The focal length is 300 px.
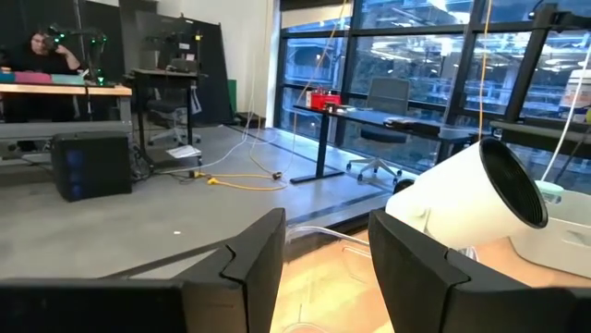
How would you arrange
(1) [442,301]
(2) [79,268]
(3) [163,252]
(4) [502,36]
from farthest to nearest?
1. (4) [502,36]
2. (3) [163,252]
3. (2) [79,268]
4. (1) [442,301]

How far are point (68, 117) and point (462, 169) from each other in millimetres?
2851

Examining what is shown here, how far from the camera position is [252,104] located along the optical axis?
5185 millimetres

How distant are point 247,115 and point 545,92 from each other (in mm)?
4024

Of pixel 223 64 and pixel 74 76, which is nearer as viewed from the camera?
pixel 74 76

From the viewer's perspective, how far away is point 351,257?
434 millimetres

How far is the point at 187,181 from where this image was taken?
9.213ft

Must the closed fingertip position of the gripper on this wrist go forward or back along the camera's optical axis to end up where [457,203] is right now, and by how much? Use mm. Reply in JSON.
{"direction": "forward", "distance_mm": 208}

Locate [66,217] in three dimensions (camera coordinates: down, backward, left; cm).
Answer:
(32.5, -200.1, 157.2)

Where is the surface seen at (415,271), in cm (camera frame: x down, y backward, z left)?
(2.4, -7.1, -2.8)

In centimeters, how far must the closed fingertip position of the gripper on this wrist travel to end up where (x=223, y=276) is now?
5.6

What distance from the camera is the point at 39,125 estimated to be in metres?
2.052

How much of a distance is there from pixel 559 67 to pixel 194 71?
3.399 metres

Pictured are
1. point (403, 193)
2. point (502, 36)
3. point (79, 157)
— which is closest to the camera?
point (403, 193)

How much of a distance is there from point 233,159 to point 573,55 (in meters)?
3.466

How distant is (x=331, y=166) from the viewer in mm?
3644

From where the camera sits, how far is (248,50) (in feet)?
16.105

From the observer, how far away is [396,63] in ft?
12.273

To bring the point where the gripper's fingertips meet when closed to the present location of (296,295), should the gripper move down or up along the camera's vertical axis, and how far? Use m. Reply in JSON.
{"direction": "down", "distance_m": 0.128}

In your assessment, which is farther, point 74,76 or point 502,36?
point 502,36

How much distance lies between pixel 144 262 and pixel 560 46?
3.755 meters

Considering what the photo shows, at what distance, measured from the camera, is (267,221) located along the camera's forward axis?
93 millimetres

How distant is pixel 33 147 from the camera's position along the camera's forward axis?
95.35 inches

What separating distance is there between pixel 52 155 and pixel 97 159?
0.987 feet

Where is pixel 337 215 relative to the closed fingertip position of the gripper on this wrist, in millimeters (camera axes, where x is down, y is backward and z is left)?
(359, -2347, -312)

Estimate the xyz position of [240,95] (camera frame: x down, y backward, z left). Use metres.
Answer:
(-1.279, -5.172, 0.998)

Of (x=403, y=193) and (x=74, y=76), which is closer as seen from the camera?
(x=403, y=193)
